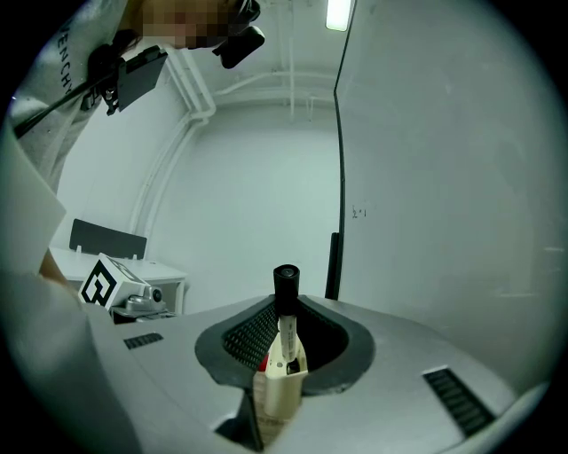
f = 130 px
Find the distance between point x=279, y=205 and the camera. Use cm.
139.0 centimeters.
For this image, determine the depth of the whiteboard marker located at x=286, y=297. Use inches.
Looks like 3.7 inches.
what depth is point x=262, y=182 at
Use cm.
Point x=262, y=182 sits about 146.5 centimeters away.
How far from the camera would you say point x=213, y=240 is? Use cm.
The camera is 136.7 centimeters from point x=213, y=240.
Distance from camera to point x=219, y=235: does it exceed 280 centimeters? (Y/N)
N
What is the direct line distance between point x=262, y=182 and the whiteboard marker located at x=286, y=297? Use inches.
My estimate is 59.0 inches.
